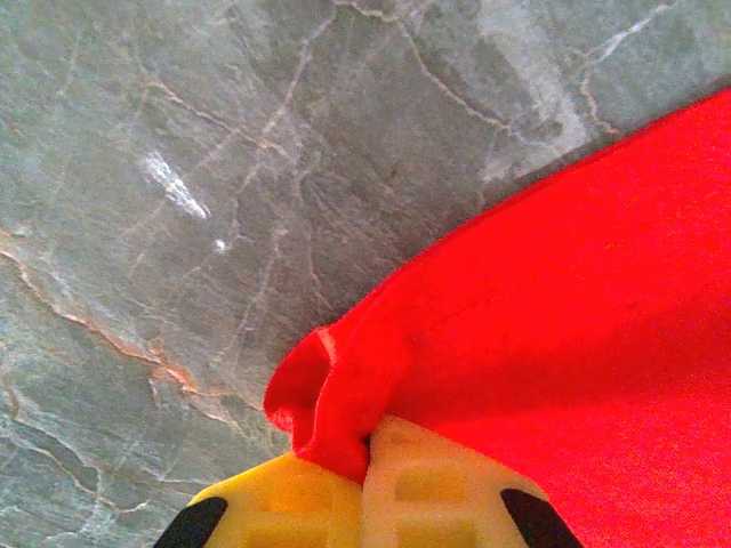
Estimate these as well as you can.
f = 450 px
<question>What's the depth of the spot at (x=679, y=332) in this frame?
A) 0.080 m
B) 0.134 m
C) 0.225 m</question>
<answer>A</answer>
<question>Find out if the spot at (x=106, y=446) is farther than 0.2 m from the camera
A) Yes
B) No</question>
<answer>B</answer>
<question>How far from the camera would you say the spot at (x=210, y=364) is?
A) 0.086 m
B) 0.144 m</question>
<answer>A</answer>
<question>Depth reading at the spot at (x=427, y=493)?
A) 0.070 m
B) 0.018 m
C) 0.036 m
D) 0.009 m</question>
<answer>A</answer>
<question>What's the depth to the spot at (x=336, y=176)?
A) 0.131 m
B) 0.070 m</question>
<answer>B</answer>
<question>Range to the spot at (x=525, y=208)?
A) 0.070 m
B) 0.039 m
C) 0.021 m</question>
<answer>A</answer>
<question>Could you check if the spot at (x=722, y=171) is closer to the camera than 0.03 m?
A) No
B) Yes</question>
<answer>A</answer>
